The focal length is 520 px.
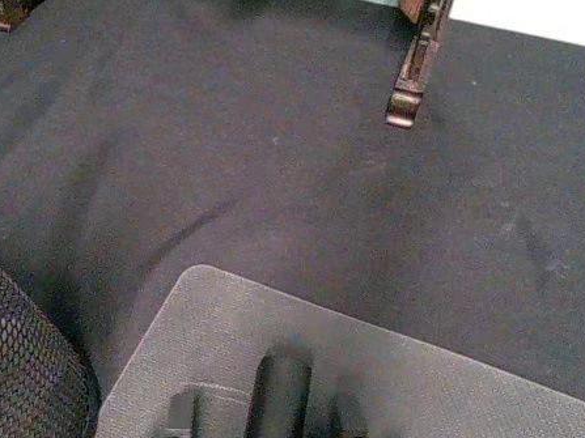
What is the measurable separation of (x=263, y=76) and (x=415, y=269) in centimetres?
14.1

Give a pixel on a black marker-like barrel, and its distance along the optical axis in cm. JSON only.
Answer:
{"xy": [274, 419], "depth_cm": 16.2}

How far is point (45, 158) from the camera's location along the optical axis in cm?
25.4

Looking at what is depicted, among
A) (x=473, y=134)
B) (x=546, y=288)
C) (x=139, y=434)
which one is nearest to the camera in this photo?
(x=139, y=434)

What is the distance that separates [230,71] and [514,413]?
219 mm

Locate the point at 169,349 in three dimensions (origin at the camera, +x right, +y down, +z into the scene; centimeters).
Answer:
(-4.8, 5.1, 19.5)

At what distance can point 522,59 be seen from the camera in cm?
30.2

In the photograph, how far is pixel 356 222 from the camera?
0.233 m

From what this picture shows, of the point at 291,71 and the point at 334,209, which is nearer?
the point at 334,209

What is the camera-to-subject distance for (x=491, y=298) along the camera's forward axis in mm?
212

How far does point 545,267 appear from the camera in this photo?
0.729 feet

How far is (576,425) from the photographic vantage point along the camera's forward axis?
0.183 metres

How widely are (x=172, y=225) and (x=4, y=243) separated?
0.254ft

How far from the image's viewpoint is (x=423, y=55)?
25.8cm

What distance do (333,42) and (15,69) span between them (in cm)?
18.8

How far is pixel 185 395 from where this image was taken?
18.2cm

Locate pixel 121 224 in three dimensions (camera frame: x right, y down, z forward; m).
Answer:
(-0.079, 0.002, 0.231)

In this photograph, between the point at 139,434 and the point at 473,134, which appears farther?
the point at 473,134
